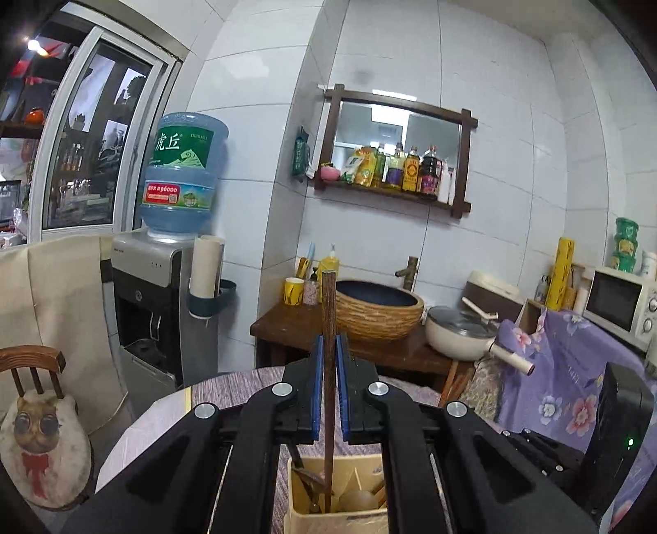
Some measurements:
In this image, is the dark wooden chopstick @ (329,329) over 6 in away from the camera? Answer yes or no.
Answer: no
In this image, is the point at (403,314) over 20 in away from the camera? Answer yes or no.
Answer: yes
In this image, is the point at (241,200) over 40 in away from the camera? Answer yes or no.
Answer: no
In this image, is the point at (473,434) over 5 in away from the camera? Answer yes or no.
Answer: no
